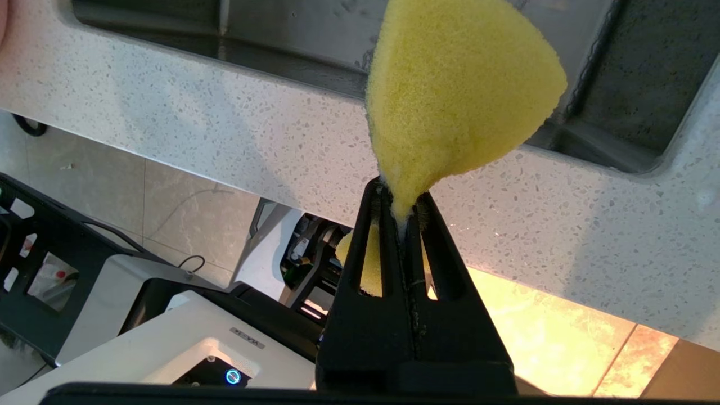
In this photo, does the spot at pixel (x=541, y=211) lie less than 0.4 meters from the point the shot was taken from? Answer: yes
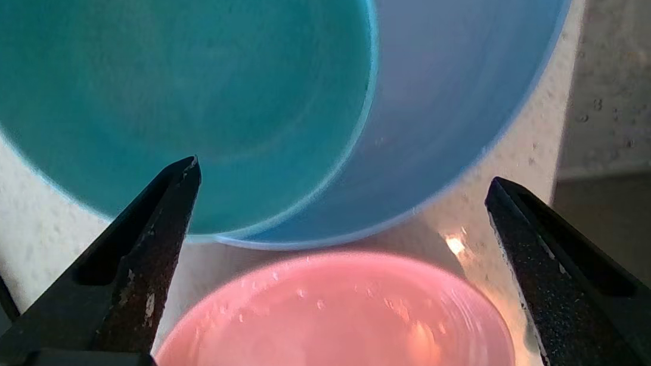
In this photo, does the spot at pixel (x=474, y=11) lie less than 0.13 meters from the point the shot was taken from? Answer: no
